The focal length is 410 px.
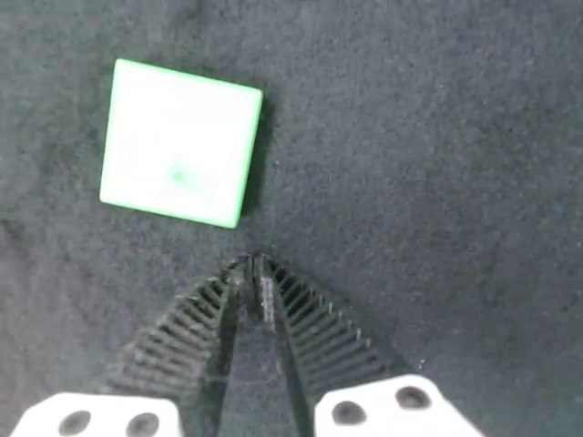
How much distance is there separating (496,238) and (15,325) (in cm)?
14.6

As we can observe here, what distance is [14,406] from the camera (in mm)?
132

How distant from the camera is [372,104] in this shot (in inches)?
4.40

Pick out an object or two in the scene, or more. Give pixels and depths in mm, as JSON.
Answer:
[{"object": "green square", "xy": [181, 144], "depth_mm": 103}]

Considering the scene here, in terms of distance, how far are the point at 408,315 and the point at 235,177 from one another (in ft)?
0.22

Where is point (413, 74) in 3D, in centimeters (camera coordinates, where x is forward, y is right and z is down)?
(11.0, 3.4, -3.7)

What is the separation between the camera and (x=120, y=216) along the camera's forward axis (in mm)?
118

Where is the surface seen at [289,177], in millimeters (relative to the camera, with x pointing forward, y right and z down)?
(116, 1, -10)

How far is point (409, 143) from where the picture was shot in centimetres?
11.4

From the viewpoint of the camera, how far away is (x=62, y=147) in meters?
0.12

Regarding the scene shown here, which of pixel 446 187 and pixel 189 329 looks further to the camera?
pixel 446 187

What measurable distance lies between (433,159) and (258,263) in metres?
0.06

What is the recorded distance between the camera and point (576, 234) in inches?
4.70

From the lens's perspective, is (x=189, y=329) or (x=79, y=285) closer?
(x=189, y=329)

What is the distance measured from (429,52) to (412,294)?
6.8cm

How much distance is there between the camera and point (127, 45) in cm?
10.8

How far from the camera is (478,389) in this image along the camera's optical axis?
130 mm

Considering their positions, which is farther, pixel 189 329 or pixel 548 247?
pixel 548 247
